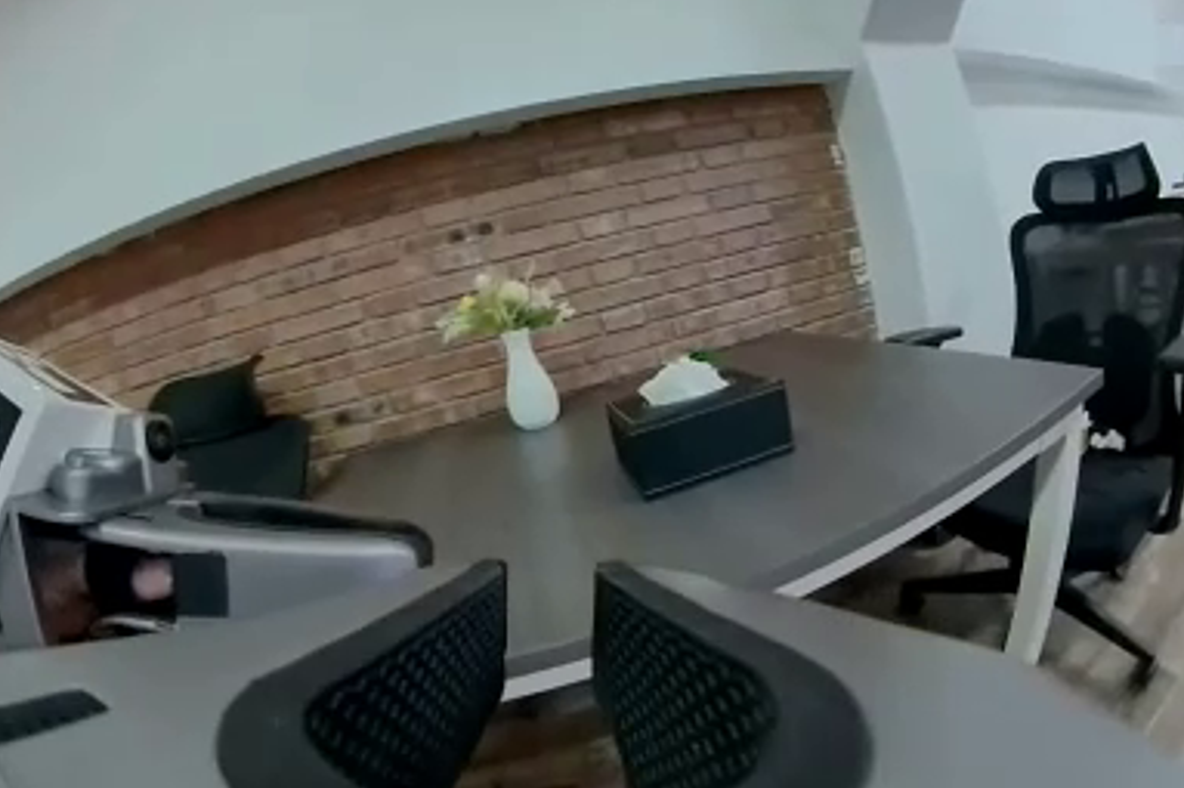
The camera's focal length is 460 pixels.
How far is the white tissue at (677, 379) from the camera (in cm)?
61.5
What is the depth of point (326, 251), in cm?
104.1
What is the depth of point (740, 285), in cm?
119.2
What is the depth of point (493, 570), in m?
0.104
